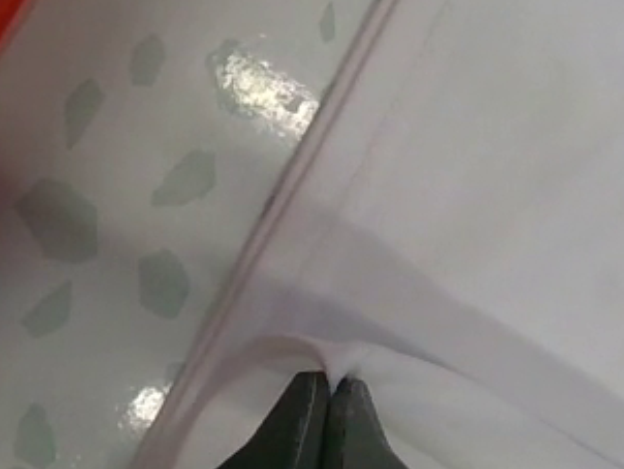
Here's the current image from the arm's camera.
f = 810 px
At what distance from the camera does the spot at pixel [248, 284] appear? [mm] 194
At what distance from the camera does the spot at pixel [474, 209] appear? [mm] 203
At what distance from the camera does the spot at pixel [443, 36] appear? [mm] 193
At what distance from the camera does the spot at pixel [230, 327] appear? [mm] 195
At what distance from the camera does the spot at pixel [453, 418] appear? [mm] 214
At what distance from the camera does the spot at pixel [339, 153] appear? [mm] 193
